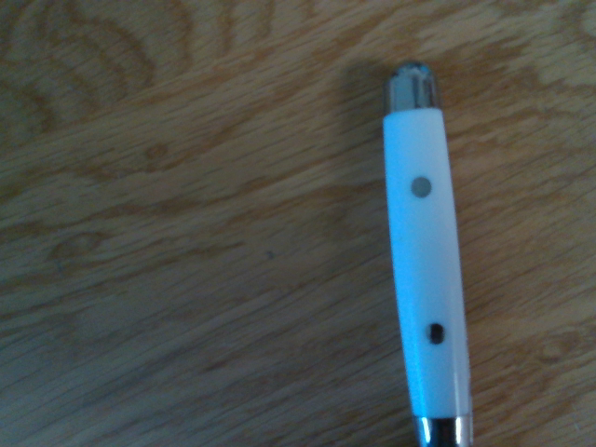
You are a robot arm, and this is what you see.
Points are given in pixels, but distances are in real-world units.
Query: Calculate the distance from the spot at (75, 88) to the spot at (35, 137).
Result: 1.7 centimeters
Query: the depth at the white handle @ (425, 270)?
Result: 13.6 centimeters
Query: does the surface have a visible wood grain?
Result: yes, it does
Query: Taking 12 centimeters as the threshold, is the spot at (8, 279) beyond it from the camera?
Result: Yes
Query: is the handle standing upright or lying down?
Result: lying down
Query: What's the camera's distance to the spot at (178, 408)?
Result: 15.3 centimeters
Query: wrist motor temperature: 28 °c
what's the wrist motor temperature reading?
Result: 28 °c
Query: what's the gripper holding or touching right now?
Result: no gripper shows in the photo, so nothing can be seen being held or touched.
